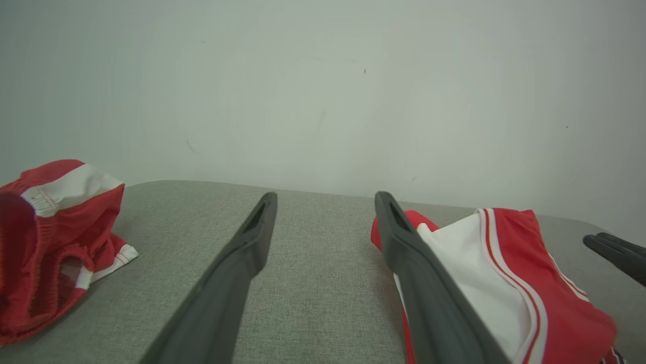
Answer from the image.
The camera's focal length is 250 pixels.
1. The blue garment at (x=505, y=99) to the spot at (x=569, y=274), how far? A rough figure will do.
blue garment not found
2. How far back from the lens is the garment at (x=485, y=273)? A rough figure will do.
19 cm
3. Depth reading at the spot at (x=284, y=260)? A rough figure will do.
28 cm
